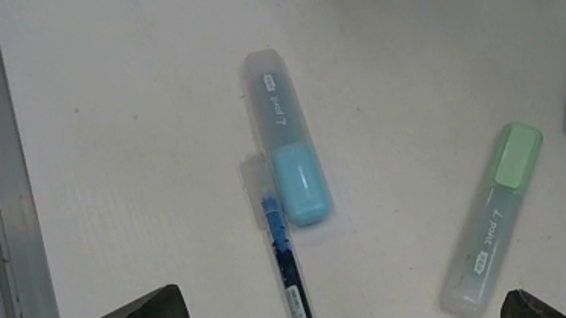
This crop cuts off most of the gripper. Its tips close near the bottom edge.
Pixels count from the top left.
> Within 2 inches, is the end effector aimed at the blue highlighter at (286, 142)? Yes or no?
No
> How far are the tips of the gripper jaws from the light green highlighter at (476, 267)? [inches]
6.8 inches
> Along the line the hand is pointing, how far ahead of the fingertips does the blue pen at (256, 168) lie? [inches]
6.7 inches
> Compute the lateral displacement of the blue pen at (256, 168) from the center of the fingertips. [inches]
Left: 2.3 inches
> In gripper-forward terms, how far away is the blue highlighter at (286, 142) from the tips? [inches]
6.8 inches
